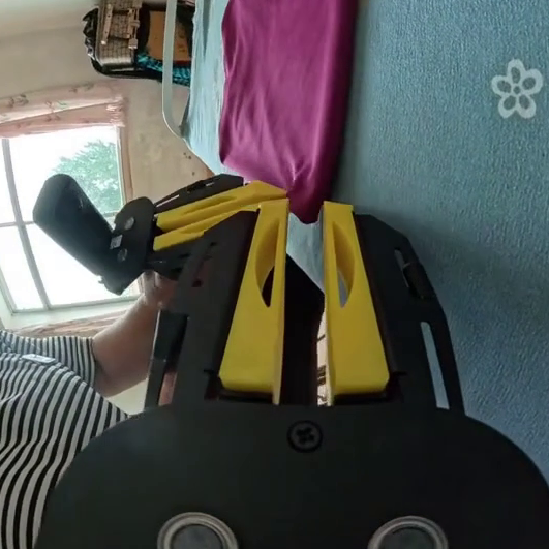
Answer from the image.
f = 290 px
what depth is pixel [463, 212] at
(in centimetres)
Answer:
Approx. 11.6 centimetres.
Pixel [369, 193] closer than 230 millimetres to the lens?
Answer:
Yes.
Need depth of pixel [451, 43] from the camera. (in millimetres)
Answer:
Approx. 92 millimetres.
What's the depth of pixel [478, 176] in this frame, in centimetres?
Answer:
Approx. 10.4 centimetres.
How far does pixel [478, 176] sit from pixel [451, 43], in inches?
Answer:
Approx. 2.7 inches.
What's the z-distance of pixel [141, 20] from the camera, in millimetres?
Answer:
Approx. 1582 millimetres.
